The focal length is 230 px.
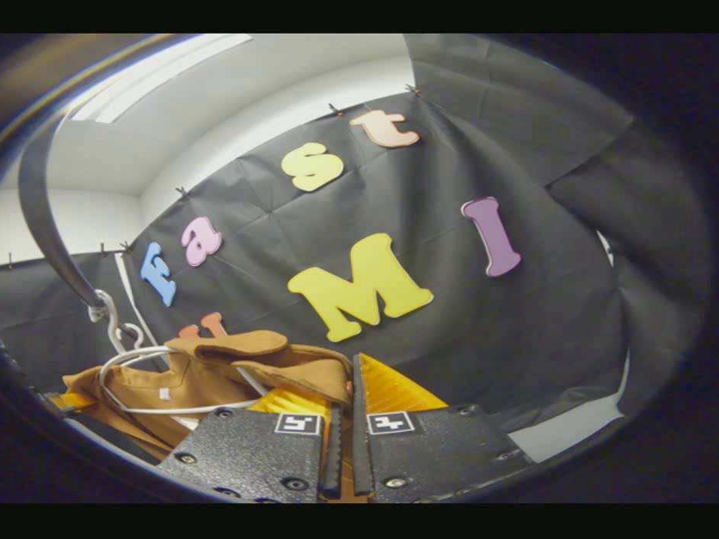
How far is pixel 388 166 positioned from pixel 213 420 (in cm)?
65.4

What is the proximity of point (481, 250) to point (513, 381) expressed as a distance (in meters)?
0.555

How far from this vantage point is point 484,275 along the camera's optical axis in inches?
22.44

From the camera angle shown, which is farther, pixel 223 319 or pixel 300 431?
pixel 223 319

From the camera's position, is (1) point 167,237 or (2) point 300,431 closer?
(2) point 300,431

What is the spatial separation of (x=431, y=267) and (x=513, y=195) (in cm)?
38.0

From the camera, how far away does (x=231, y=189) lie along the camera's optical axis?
0.651 m

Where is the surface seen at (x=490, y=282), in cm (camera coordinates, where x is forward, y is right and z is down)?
(56.9, 36.7, 3.2)

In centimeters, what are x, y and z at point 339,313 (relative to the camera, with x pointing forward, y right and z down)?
(65.2, -5.7, 14.2)

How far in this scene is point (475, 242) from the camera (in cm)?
56.5

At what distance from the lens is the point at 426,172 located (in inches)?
22.03

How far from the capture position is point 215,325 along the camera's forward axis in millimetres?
691

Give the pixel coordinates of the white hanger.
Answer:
(178, 410)

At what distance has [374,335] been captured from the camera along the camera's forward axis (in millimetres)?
652

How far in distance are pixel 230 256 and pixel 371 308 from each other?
1.619ft

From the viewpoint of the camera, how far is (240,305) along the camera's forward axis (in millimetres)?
696

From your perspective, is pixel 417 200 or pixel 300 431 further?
pixel 417 200

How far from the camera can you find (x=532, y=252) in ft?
1.762
